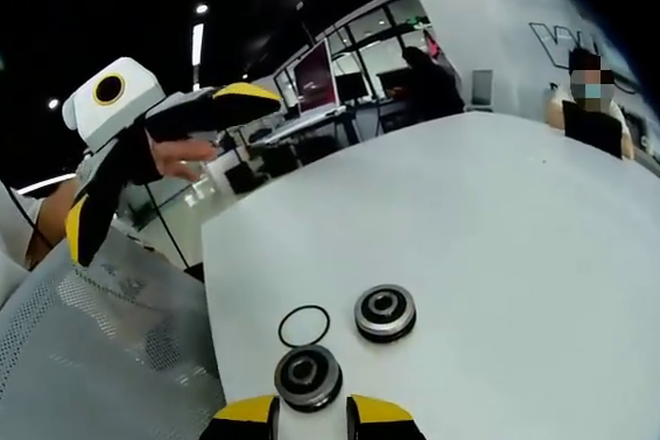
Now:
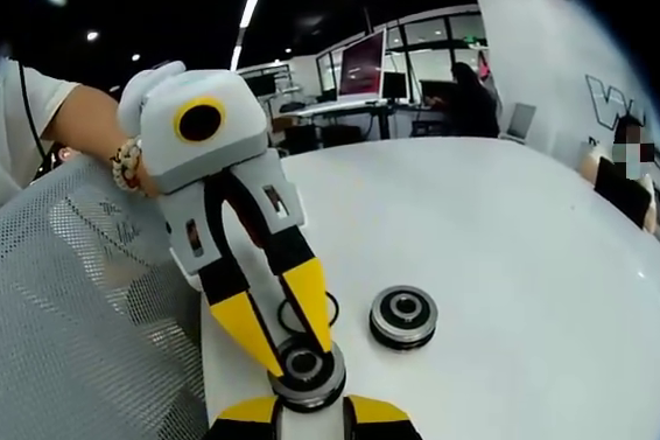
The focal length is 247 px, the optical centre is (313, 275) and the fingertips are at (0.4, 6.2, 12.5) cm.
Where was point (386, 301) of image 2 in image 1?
[366, 303]
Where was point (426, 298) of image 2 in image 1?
[401, 291]
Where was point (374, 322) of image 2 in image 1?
[359, 323]
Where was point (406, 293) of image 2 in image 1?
[382, 291]
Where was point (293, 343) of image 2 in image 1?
[292, 355]
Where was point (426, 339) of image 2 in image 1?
[407, 328]
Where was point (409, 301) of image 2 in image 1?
[386, 298]
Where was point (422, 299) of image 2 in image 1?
[398, 293]
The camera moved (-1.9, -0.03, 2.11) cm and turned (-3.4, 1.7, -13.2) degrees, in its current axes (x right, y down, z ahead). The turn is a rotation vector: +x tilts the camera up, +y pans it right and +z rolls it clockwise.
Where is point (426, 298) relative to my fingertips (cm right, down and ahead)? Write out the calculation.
Same point in image 1: (401, 291)
Lens distortion: too large to triangulate
Depth by eye ≈ 14.3 cm
Right of the camera ≈ 7.1 cm
Down from the camera ≈ 1.4 cm
Offset = (right, down, depth) - fingertips = (7.1, 1.4, 14.3) - (0.4, 6.2, 12.5) = (6.7, -4.8, 1.8) cm
Between the fingers? no
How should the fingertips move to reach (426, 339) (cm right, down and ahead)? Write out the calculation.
Same point in image 1: (407, 328)
Lens distortion: too large to triangulate
Depth by eye ≈ 13.1 cm
Right of the camera ≈ 6.6 cm
Down from the camera ≈ 3.7 cm
Offset = (right, down, depth) - fingertips = (6.6, 3.7, 13.1) - (0.4, 6.2, 12.5) = (6.2, -2.5, 0.6) cm
Between the fingers? no
